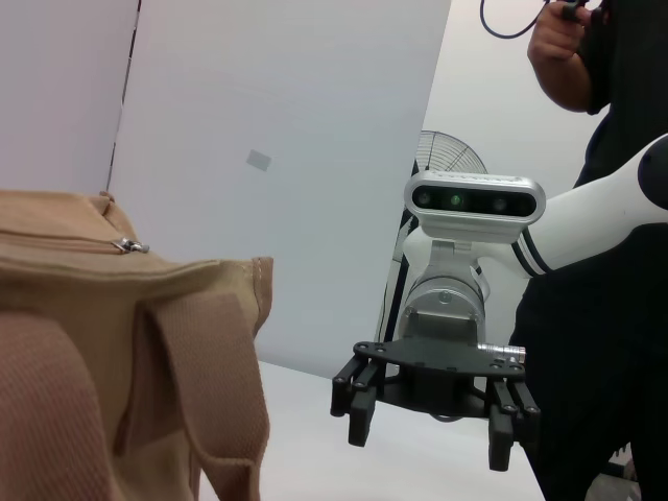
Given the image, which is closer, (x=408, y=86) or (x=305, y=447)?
(x=305, y=447)

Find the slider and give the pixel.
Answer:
(129,246)

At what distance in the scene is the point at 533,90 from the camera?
2208 mm

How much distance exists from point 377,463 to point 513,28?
1.893m

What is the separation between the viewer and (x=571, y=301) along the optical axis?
0.907 meters

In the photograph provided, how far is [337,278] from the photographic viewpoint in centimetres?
88.5

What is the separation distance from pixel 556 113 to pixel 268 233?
164.8 centimetres

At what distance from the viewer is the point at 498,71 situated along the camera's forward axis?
7.255 ft

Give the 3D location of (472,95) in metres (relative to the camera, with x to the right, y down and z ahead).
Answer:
(0.507, -0.552, 2.232)

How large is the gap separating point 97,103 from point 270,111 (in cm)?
22.2

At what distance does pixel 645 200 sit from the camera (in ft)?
1.849

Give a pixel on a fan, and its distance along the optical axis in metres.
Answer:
(451, 157), 2.391 metres

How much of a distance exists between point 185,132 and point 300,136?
0.161 meters

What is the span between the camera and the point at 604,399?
0.891 metres

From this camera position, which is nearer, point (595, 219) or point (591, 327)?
point (595, 219)

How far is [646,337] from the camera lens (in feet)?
2.786

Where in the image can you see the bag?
(104, 365)

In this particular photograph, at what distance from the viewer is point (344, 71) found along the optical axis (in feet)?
2.783

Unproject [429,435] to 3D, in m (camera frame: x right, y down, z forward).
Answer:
(0.122, 0.217, 0.760)

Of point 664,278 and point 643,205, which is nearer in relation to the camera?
point 643,205
